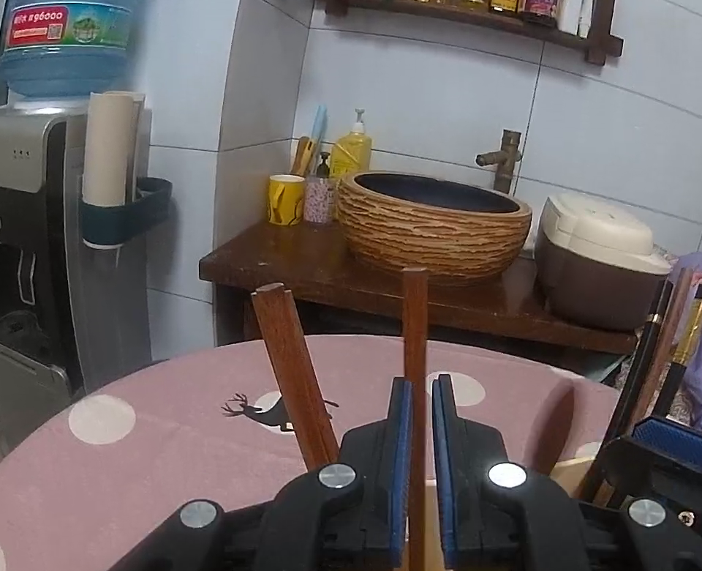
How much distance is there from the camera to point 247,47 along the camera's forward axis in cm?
75.3

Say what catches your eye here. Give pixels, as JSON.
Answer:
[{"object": "upright brown wooden chopstick", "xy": [416, 326]}]

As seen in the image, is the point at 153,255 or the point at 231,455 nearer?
the point at 231,455

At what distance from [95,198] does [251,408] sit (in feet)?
1.37

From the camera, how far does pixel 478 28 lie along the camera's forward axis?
943 millimetres

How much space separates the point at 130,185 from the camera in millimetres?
626

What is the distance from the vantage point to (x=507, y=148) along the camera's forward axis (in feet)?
3.12

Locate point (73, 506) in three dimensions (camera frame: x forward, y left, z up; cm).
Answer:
(27.2, 22.6, -17.0)

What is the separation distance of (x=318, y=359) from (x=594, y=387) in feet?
1.17

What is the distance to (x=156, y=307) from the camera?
915mm

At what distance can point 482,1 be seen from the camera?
0.85 m

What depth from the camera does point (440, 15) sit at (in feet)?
3.00

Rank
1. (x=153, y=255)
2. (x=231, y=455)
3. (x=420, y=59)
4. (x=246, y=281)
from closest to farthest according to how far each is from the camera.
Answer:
1. (x=231, y=455)
2. (x=246, y=281)
3. (x=153, y=255)
4. (x=420, y=59)

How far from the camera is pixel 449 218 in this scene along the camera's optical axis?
27.44 inches

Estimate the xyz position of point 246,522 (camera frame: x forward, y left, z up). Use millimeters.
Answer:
(75, 21, -44)

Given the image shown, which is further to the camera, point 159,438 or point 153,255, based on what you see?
point 153,255

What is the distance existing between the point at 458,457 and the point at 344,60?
1127 millimetres

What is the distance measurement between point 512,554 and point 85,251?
0.78 meters
